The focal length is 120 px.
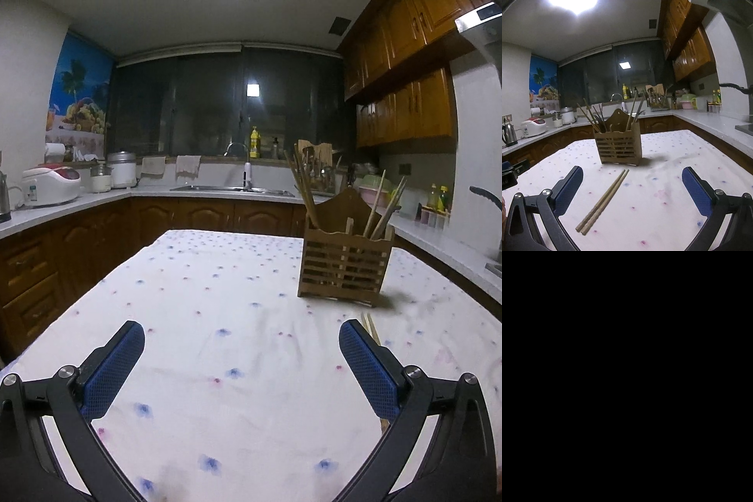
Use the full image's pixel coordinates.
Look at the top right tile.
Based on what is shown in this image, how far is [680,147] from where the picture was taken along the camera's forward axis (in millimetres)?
442

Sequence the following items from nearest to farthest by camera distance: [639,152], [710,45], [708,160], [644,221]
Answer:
[644,221] < [708,160] < [639,152] < [710,45]

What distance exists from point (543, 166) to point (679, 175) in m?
0.530

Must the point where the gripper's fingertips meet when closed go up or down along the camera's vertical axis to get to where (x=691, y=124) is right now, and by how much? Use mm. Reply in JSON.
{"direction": "up", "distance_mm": 55}

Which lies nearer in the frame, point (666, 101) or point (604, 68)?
point (666, 101)

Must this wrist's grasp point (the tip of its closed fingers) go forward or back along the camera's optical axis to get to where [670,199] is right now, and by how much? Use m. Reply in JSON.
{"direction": "forward", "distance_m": 0.066}

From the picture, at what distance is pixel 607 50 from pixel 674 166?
8.099 ft

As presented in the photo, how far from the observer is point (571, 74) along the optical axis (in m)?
2.251

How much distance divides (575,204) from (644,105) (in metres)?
1.842

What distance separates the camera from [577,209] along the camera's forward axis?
0.189 metres

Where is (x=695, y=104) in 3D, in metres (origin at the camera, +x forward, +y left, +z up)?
(1.113, -0.722, 0.238)

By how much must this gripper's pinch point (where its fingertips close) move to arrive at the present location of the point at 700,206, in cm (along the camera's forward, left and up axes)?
(-6.7, -4.8, -1.5)

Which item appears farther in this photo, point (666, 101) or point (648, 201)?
point (666, 101)

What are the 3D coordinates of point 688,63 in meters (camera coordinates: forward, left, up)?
(1.146, -0.718, 0.762)

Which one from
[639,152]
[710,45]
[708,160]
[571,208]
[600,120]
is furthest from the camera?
[710,45]

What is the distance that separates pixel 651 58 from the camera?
1965mm

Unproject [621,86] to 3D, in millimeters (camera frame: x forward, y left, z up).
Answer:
(2131, 105, 719)

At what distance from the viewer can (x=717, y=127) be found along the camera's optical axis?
1.507ft

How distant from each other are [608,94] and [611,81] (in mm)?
271

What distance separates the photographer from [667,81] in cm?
196.3

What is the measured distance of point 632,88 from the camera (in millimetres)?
2058

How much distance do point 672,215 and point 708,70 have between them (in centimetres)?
136.1

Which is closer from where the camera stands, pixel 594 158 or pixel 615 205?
pixel 615 205

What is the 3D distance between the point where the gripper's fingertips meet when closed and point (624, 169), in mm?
247

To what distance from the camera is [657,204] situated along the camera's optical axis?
18.8cm

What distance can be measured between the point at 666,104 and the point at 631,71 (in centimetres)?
91.8

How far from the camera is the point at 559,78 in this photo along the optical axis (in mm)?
2245
